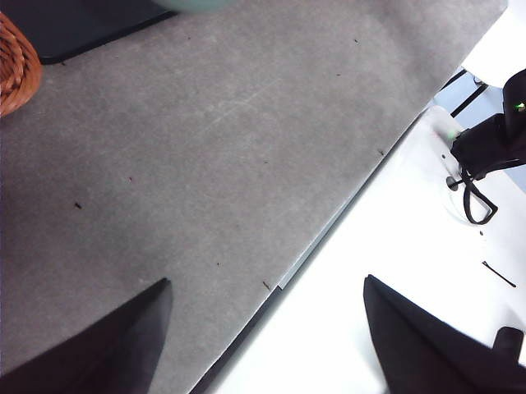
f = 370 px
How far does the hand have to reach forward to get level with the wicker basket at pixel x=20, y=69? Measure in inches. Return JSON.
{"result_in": 5.2}
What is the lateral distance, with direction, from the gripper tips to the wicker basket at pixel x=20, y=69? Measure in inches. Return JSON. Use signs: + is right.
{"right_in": -5.9}
